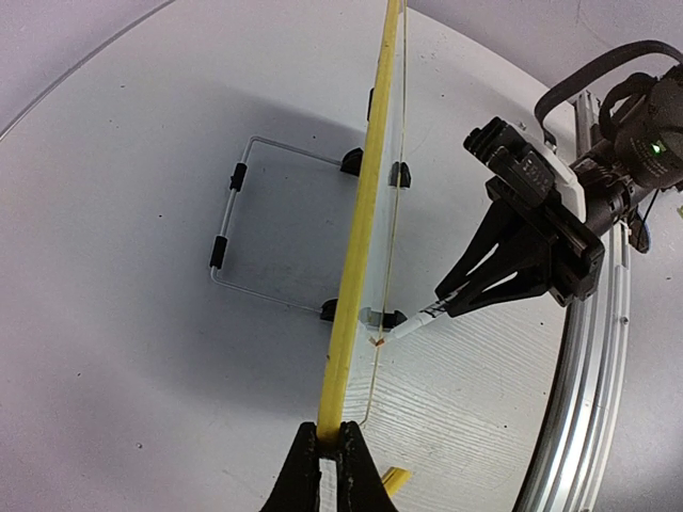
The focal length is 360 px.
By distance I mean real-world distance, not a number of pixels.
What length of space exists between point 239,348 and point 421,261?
0.614 ft

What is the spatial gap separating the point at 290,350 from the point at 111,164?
26.4cm

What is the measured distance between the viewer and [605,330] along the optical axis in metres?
0.348

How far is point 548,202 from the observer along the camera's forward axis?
205mm

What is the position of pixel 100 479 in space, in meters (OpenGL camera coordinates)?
(-0.187, -0.186, -0.211)

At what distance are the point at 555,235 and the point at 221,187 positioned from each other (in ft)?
0.947

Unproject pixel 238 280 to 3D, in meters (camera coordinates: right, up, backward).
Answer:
(-0.081, -0.026, -0.305)

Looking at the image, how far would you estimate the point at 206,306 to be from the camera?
11.43 inches

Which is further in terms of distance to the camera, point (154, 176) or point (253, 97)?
point (253, 97)

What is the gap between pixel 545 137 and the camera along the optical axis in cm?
47.2

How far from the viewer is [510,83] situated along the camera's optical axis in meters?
0.527

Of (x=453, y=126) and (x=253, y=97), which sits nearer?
(x=253, y=97)

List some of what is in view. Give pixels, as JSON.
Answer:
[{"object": "wire stand", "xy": [219, 252]}]

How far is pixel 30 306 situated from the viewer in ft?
0.827

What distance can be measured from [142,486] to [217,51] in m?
0.496

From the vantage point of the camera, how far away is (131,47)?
403 mm

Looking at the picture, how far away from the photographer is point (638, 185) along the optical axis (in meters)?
0.184
